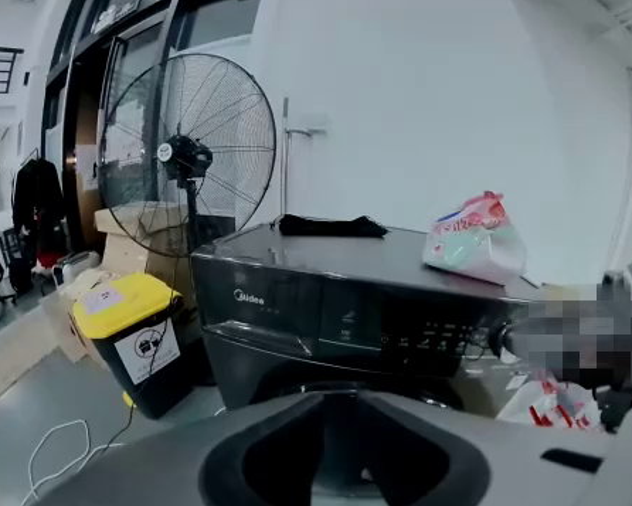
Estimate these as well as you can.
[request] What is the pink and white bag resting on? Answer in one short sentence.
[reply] The bag is on top of the black Midea machine.
[request] What's the range from the camera to the surface at (x=404, y=153)?
[reply] About 870 mm.
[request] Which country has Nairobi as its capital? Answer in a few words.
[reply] Kenya
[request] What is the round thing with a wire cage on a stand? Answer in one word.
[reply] Fan
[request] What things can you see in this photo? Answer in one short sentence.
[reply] I can see a black washing machine, a large fan, a bin with a yellow lid, a plastic bag, a dark cloth, cardboard boxes and some clothes hanging up.
